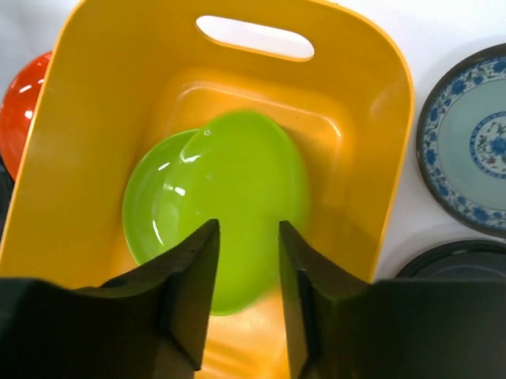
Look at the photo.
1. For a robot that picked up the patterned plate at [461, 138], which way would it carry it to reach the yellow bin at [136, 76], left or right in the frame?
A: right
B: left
B
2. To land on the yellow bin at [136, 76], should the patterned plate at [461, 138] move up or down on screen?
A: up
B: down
A
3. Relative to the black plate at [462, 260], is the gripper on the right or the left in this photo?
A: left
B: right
A
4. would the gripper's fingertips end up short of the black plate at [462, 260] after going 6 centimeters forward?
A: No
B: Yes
A
